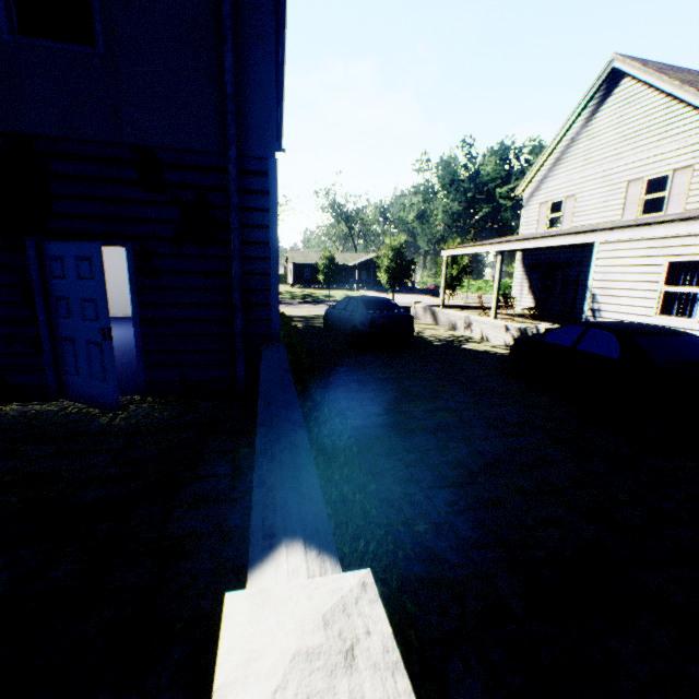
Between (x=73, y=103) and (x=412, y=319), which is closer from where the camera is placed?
(x=73, y=103)

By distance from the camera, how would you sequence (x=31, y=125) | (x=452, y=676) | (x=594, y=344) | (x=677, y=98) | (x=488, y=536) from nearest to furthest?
(x=452, y=676) → (x=488, y=536) → (x=31, y=125) → (x=594, y=344) → (x=677, y=98)

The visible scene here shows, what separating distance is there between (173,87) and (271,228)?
6.86ft

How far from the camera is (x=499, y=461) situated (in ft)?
15.5

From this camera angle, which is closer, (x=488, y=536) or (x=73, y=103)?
(x=488, y=536)

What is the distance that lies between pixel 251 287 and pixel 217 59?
9.81ft

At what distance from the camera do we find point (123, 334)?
33.4 feet

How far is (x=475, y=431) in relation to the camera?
560cm

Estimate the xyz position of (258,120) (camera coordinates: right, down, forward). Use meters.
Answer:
(-1.27, -3.19, 4.88)

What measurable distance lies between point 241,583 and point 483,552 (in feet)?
7.02

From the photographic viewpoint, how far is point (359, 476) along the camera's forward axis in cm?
351

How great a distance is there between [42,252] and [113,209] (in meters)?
1.09

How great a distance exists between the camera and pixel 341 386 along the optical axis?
770 cm

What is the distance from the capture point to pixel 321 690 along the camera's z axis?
0.77 m

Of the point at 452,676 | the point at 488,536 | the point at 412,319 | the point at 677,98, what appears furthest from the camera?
the point at 677,98

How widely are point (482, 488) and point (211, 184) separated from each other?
5.34 m

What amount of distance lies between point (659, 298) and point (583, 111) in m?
13.0

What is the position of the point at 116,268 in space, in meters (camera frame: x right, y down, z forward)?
(-9.04, -3.15, 13.55)

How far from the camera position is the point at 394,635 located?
6.27 ft

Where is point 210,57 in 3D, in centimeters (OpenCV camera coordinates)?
(-183, -384, 460)

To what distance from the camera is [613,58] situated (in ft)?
48.5

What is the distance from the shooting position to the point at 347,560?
2096 millimetres
